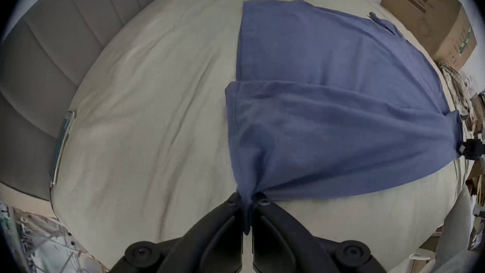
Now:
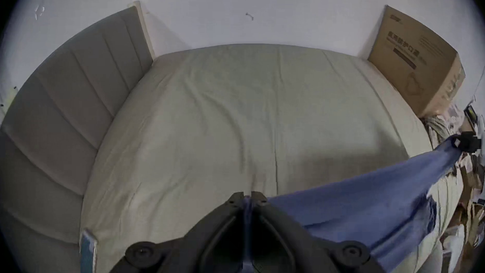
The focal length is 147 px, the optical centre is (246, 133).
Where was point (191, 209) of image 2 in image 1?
[192, 37]
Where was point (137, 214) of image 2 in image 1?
[128, 63]
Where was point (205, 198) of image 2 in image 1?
[211, 27]
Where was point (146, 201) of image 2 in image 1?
[143, 49]
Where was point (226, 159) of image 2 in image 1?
[237, 8]
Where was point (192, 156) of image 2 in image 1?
[202, 12]
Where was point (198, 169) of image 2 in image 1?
[207, 16]
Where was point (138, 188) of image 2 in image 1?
[138, 44]
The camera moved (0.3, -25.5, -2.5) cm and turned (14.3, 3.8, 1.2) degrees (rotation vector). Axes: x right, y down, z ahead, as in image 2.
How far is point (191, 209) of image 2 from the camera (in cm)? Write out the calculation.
In image 1: (192, 37)
Lens distortion: too large to triangulate
Depth ≈ 25.4 cm
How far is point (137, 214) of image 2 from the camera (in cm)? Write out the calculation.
In image 1: (128, 63)
Lens distortion: too large to triangulate
Depth ≈ 23.4 cm
